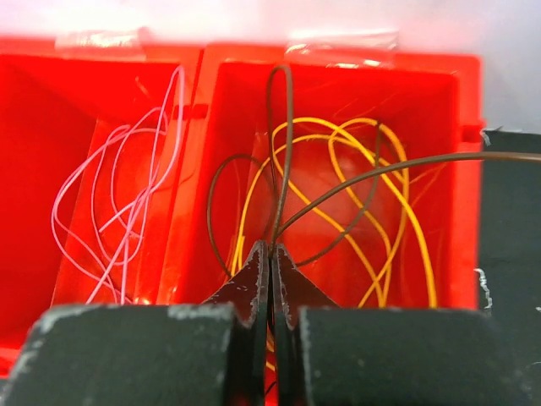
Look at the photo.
The camera is separated from the surface at column 367, row 262 by 19.6 cm.
The surface at column 59, row 300 is at a depth of 21.7 cm.
The depth at the surface at column 429, row 222 is 14.5 cm.
Looking at the surface at column 307, row 299 and the surface at column 503, row 205, the camera sits closer to the surface at column 307, row 299.
Of the surface at column 466, row 114 and the surface at column 121, row 58, the lower depth value goes to the surface at column 466, row 114.
The 3D distance between the surface at column 367, row 262 and the surface at column 429, row 222 comes to 5.9 cm.
